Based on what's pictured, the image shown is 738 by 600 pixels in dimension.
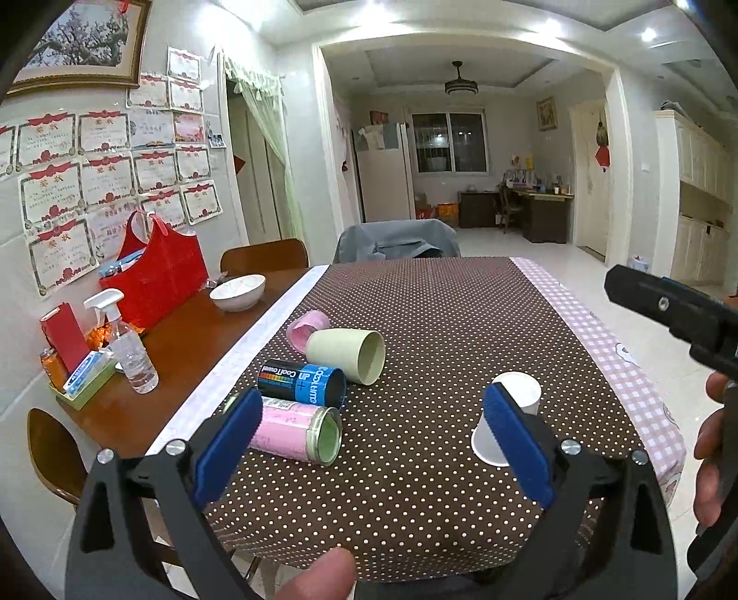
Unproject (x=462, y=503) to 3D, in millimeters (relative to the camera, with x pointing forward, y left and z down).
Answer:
(222, -90, 191)

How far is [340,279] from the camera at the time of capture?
2.675ft

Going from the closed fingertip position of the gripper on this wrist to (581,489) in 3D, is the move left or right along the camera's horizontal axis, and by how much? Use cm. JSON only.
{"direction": "right", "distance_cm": 5.3}

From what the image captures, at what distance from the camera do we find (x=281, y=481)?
26.5 cm

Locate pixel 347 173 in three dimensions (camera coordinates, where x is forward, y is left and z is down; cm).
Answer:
(295.6, 27.5, -154.4)

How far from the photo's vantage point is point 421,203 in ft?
15.736

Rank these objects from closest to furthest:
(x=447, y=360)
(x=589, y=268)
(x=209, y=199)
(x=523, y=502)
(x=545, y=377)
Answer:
(x=523, y=502), (x=545, y=377), (x=447, y=360), (x=209, y=199), (x=589, y=268)

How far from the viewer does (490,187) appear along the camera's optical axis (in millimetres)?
4498

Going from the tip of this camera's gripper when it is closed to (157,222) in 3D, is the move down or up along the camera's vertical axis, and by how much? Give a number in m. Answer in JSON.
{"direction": "up", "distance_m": 0.321}

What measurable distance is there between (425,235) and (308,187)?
162.8 cm

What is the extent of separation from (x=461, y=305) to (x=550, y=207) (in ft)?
12.296

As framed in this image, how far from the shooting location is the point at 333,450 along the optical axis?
300mm

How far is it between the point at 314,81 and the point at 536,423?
9.290 feet

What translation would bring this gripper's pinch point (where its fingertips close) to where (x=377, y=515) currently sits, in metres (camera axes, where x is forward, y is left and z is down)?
(0.091, -0.007, 0.163)

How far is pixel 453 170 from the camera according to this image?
451.1 centimetres

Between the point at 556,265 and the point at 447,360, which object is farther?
the point at 556,265

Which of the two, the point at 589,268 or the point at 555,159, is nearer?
the point at 589,268

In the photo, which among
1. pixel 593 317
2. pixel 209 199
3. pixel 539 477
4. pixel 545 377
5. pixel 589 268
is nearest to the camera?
pixel 539 477

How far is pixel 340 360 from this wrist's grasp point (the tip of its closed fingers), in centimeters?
25.6

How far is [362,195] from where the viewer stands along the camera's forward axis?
12.487ft

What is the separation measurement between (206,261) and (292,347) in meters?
1.063

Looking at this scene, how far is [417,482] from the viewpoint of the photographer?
254mm

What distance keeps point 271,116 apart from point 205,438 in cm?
246.0

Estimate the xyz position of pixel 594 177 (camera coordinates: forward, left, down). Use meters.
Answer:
(2.588, -2.971, -1.763)

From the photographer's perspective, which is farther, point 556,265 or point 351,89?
point 351,89

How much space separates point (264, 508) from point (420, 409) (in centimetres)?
23.0

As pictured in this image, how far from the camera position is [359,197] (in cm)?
373.1
